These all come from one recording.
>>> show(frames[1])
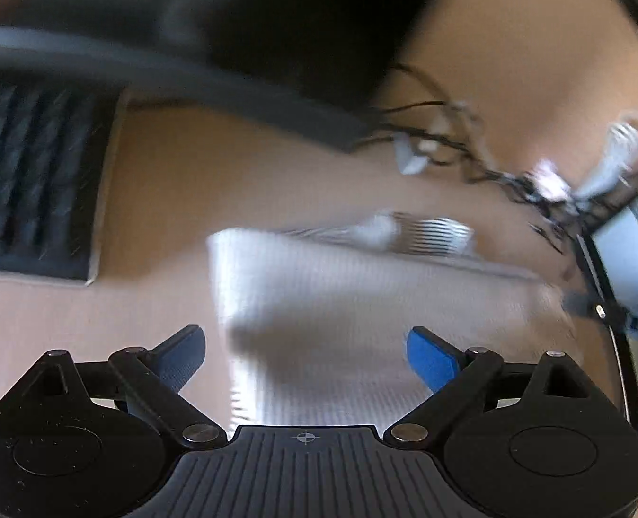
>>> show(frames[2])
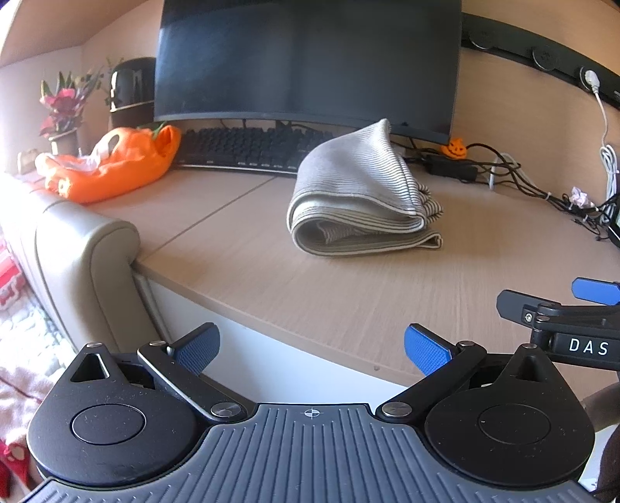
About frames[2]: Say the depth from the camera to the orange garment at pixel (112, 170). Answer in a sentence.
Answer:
It's 388 mm away.
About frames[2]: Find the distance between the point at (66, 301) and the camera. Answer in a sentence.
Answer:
It's about 223 mm away.
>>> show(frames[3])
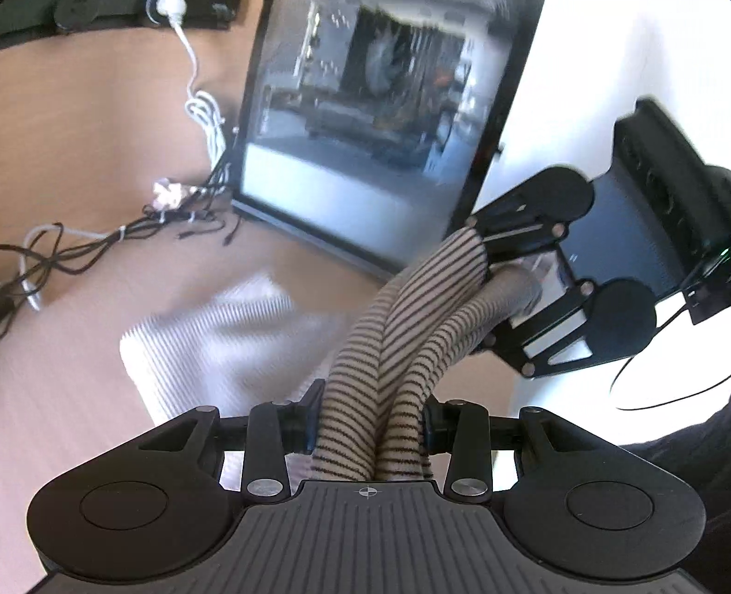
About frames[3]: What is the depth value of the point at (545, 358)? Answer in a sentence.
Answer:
It's about 182 mm away.
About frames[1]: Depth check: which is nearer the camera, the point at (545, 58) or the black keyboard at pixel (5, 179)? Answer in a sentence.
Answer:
The black keyboard at pixel (5, 179) is nearer the lens.
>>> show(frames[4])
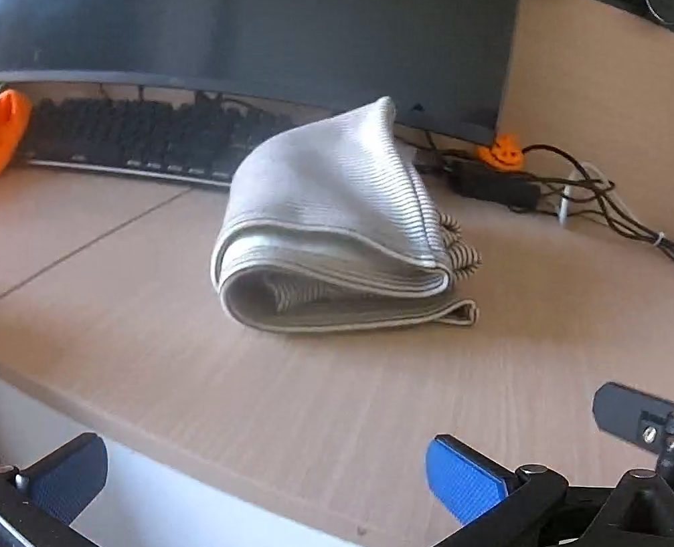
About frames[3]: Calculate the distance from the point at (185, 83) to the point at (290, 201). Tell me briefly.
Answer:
Around 233 mm.
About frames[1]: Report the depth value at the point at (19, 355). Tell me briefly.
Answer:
About 120 mm.
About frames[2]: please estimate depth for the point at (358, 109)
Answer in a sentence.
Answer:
The depth is 438 mm.
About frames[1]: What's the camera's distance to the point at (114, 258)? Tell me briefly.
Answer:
About 169 mm from the camera.
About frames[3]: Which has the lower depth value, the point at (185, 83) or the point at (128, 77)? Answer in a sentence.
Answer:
The point at (128, 77) is closer.
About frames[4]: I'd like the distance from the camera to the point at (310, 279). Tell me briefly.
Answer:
Around 264 mm.
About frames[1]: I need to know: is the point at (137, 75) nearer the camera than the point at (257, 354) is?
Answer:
yep
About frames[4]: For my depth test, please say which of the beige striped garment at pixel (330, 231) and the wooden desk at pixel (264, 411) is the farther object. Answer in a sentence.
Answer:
It's the beige striped garment.
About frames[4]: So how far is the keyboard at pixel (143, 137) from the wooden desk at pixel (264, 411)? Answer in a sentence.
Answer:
My estimate is 367 mm.
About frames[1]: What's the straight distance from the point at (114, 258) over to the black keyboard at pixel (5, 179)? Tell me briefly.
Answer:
77 mm or so.
